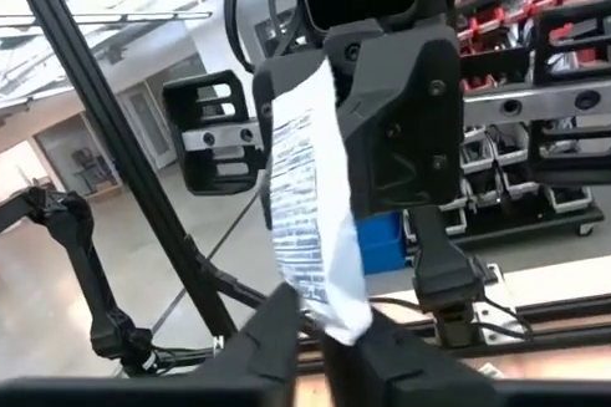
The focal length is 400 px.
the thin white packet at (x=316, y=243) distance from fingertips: 3 cm
